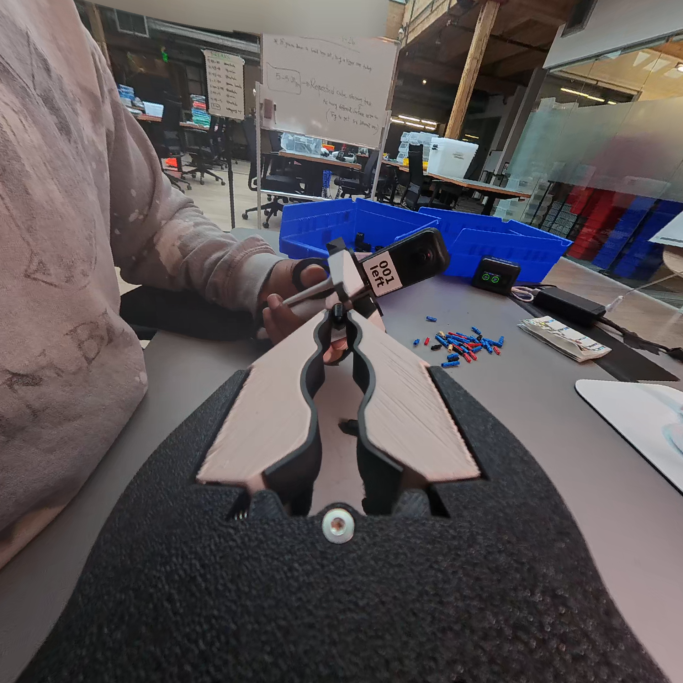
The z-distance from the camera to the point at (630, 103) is 3.59 m.
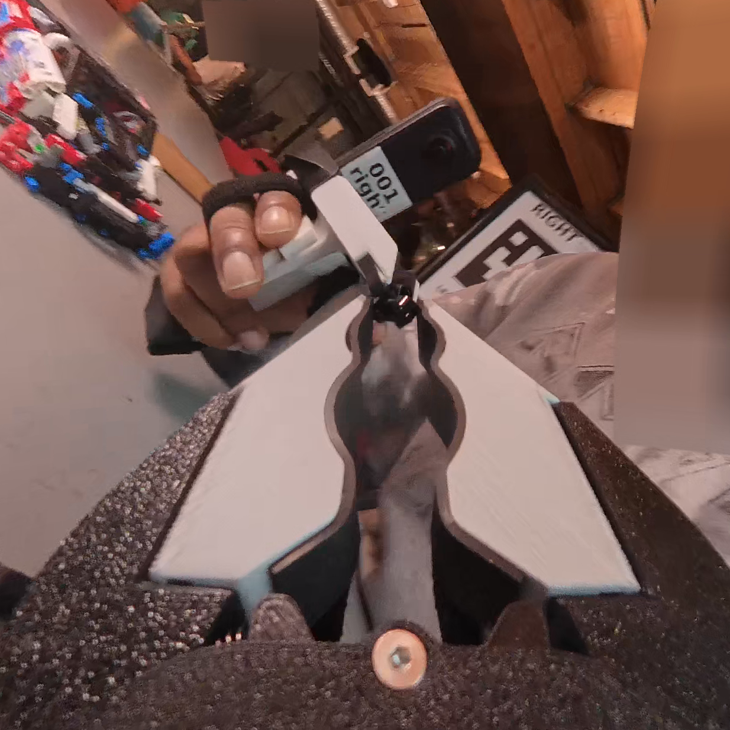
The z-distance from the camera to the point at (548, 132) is 4.26 m.
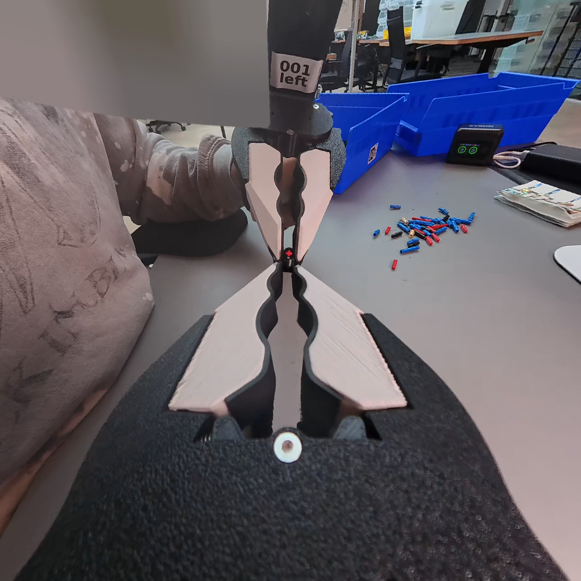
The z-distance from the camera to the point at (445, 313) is 0.24 m.
